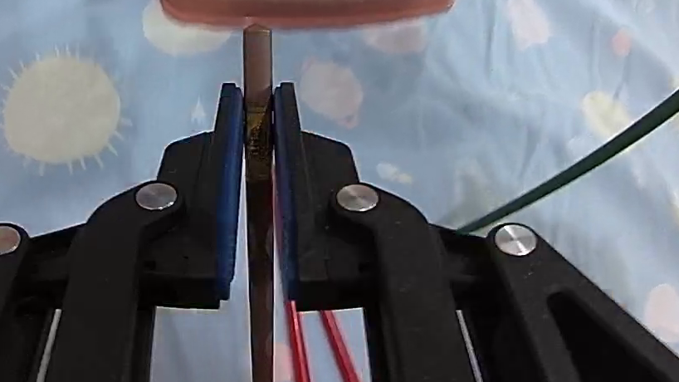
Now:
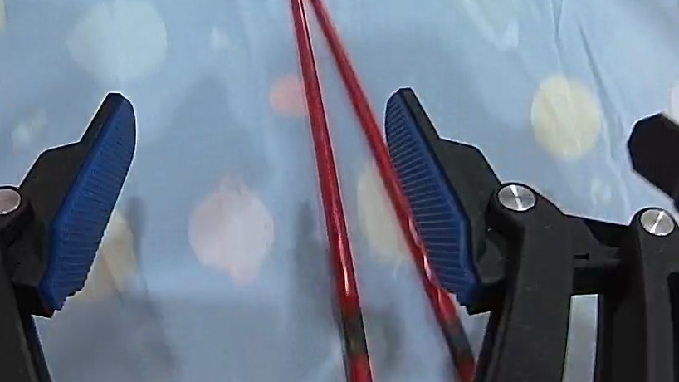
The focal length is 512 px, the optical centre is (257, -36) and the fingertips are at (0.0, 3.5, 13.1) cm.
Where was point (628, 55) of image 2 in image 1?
[614, 267]
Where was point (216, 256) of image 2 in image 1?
out of view
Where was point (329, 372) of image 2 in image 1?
out of view
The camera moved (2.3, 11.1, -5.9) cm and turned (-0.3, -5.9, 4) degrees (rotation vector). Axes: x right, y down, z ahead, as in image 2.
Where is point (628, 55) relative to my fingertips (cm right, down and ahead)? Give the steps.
Same point in image 1: (614, 267)
Lens distortion: too large to triangulate
Depth by eye ≈ 24.5 cm
Right of the camera ≈ 22.3 cm
Down from the camera ≈ 5.5 cm
Offset = (right, down, depth) − fingertips = (22.3, 5.5, 24.5) − (0.0, 3.5, 13.1) = (22.3, 2.0, 11.4) cm
Between the fingers? no
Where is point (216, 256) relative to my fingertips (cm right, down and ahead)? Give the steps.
Same point in image 1: out of view, so can't triangulate
Depth by eye ≈ 18.1 cm
Right of the camera ≈ -1.7 cm
Down from the camera ≈ 11.7 cm
Offset = (right, down, depth) − fingertips = (-1.7, 11.7, 18.1) − (0.0, 3.5, 13.1) = (-1.7, 8.2, 5.0) cm
Between the fingers? no
